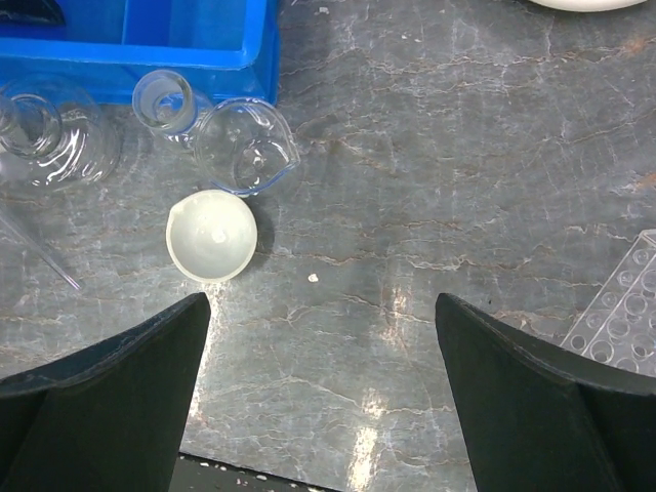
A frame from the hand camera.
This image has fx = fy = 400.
**Question:** Could a parallel gripper set to 20 cm close around the white round dish? (yes/no)
**Answer:** Yes

**Question:** The blue tray near (155,50) to the grey worktop near (429,185), how far?
**Answer:** I'd say 19.8 cm.

**Question:** Which has more distance from the camera: the grey worktop or the blue tray?
**Answer:** The grey worktop lies farther out.

**Question:** Say the depth of the white round dish.
**Answer:** The camera is 28.8 cm from the white round dish.

